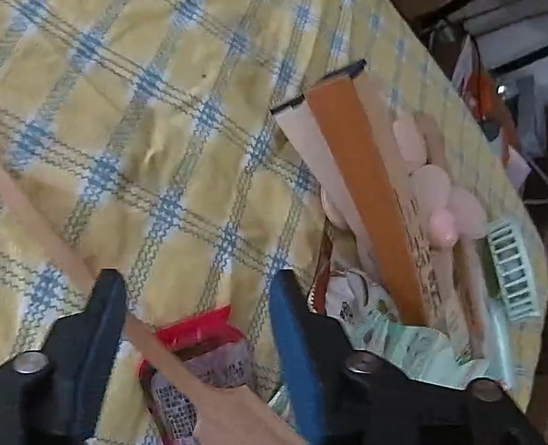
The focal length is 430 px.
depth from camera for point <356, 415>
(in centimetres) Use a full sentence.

Measured from the camera, point <356, 415> is 7.4 cm away.

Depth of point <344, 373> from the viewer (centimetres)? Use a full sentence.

Point <344, 373> appears at a camera distance of 8.2 cm.

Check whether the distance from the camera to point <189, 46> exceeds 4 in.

Yep.

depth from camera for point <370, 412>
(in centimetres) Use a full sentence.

The depth of point <370, 412> is 7.1 cm.

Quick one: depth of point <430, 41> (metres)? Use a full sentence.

From where the picture was taken, point <430, 41> is about 0.705 m away.

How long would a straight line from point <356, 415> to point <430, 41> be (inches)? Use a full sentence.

The Euclidean distance from point <356, 415> to point <430, 41> measures 30.8 in.

